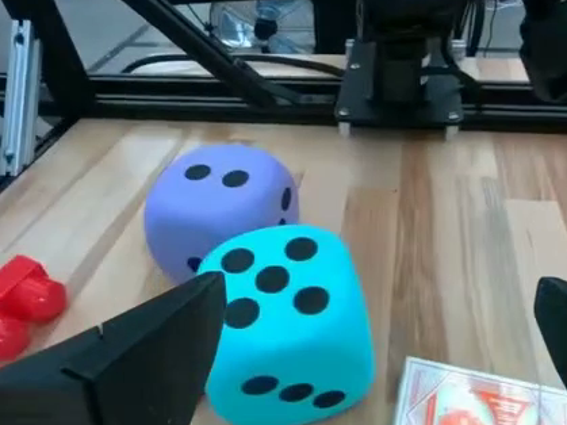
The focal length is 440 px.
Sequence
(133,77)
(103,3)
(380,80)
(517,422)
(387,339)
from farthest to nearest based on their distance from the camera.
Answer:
(103,3) > (133,77) > (380,80) > (387,339) > (517,422)

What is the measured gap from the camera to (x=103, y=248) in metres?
0.368

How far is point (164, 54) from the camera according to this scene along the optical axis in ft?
2.027

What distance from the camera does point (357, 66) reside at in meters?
0.509

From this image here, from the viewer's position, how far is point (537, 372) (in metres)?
0.239

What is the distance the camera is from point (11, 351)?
0.296 m

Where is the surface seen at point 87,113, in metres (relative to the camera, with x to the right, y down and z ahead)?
(-0.222, -0.114, 0.534)

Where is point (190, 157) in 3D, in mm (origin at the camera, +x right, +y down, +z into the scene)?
(-61, -37, 306)

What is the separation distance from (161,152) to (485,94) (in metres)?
0.344

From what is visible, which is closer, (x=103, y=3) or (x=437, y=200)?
(x=437, y=200)

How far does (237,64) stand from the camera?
455mm

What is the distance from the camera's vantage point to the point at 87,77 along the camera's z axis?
0.520 m

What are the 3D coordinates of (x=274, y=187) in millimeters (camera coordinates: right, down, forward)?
(-5, -16, 284)

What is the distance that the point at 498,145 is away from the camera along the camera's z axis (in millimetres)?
408

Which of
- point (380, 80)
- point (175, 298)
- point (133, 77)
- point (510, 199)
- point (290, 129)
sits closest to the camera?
point (175, 298)

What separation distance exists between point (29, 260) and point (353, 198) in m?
0.243

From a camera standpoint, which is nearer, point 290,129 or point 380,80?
point 380,80

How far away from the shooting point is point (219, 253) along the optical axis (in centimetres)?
23.6

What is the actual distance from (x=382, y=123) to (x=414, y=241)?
14.7 cm

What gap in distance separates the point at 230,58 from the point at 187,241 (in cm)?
24.9

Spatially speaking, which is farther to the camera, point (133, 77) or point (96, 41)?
point (96, 41)

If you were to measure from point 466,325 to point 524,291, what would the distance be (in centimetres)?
5.2

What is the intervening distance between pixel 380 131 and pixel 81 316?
311 millimetres
